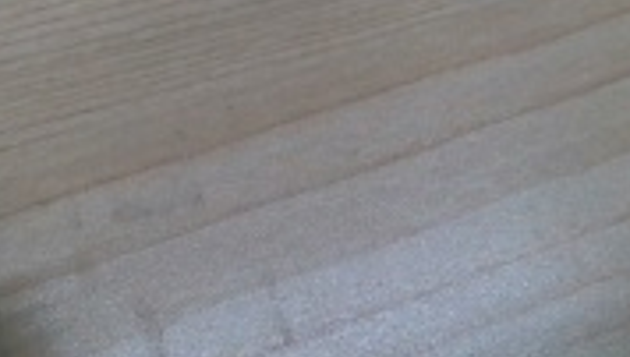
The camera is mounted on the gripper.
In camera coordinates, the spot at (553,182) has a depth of 11.3 centimeters.
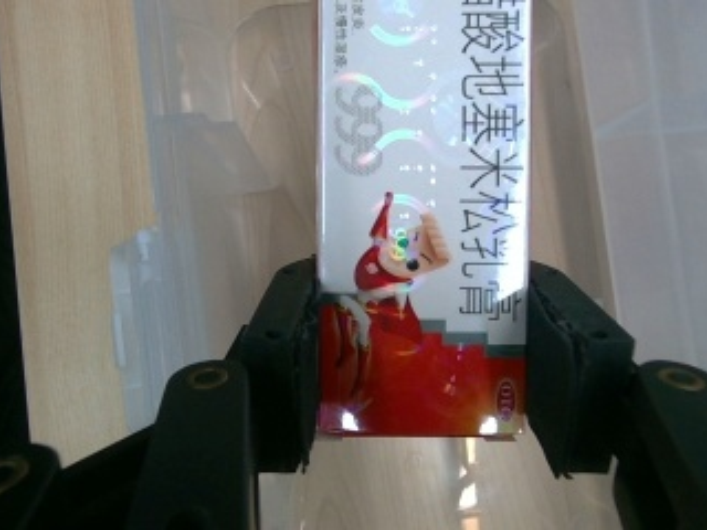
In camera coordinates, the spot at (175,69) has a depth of 23.9 centimeters.
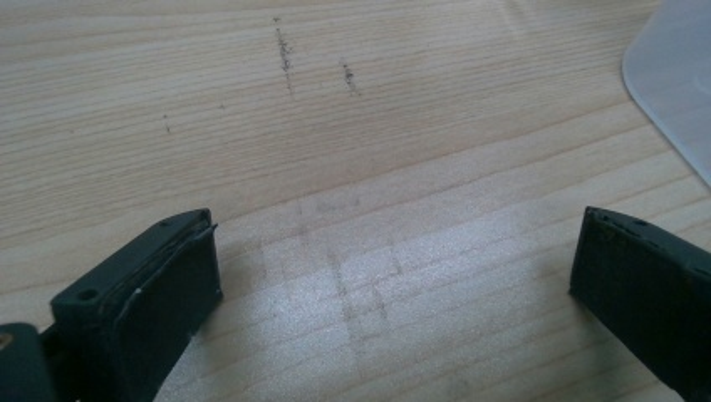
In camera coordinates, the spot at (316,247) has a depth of 10.2 centimeters.
